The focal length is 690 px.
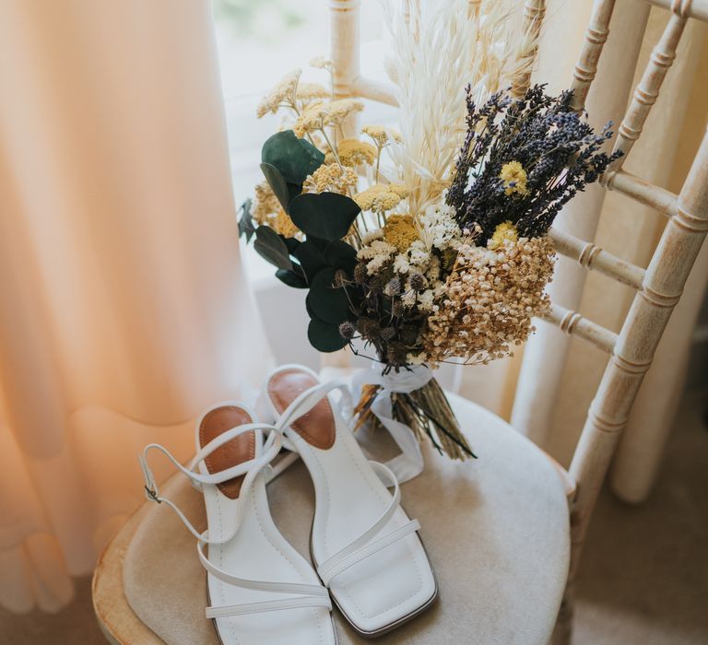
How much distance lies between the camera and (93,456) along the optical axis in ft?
3.31

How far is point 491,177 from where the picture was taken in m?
0.63

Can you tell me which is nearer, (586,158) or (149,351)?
(586,158)

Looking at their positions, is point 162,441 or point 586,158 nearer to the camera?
point 586,158

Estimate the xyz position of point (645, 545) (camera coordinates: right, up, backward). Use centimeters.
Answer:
(56, -43, -134)

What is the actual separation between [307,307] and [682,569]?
101 cm

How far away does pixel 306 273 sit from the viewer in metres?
0.73

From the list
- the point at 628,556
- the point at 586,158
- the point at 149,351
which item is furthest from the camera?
the point at 628,556

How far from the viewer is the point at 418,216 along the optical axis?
0.67 m

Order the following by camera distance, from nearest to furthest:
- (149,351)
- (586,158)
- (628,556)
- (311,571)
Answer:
(586,158) → (311,571) → (149,351) → (628,556)

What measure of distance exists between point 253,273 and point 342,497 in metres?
0.52

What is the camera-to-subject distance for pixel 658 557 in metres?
1.32

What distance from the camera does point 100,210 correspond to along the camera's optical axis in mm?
785

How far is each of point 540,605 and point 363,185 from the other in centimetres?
65

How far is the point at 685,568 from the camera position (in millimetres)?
1295

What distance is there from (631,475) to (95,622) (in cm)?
101

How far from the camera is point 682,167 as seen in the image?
96cm

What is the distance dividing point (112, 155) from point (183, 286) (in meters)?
0.19

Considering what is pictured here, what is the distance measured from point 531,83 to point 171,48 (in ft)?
1.37

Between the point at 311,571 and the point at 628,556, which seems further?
the point at 628,556

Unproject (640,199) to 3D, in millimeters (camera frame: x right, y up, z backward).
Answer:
(287, 123, -691)

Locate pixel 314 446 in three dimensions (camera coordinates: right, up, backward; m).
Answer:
(-0.05, -0.15, -0.82)

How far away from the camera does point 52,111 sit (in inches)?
28.5
